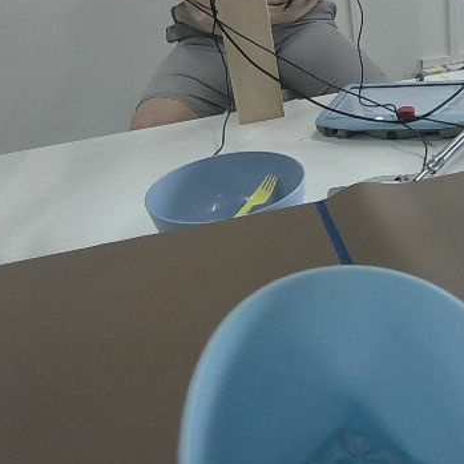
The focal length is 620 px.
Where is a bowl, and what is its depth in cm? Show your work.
Location: (204, 192)
Edges: (145, 203), (304, 170)
Apparent size = √((304 - 145)² + (203 - 170)²) = 162 px
Actual size ≈ 19.6 cm
Distance from the camera = focal length × actual size / apparent size = 620 × 19.6 / 162 = 75.0 cm
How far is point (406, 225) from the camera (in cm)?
59.2
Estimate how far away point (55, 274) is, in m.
0.596
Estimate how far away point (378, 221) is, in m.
0.606
